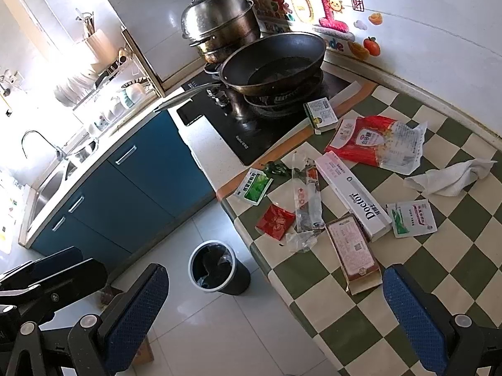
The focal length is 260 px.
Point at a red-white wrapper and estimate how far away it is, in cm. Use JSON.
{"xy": [378, 141], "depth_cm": 55.1}
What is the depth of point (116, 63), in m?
0.924
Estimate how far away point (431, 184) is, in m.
0.449
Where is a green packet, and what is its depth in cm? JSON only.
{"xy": [254, 186], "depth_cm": 59.5}
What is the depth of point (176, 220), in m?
1.581
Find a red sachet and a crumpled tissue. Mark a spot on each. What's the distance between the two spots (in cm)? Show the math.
Red sachet: at (275, 222), depth ≈ 52.6 cm
Crumpled tissue: at (450, 178), depth ≈ 43.2 cm
Offset in the image plane ≈ 36.8 cm
Depth offset = 52.6 − 43.2 = 9.4 cm
Straight-line distance = √(offset in the image plane² + depth offset²) = √(36.8² + 9.4²) = 38.0 cm
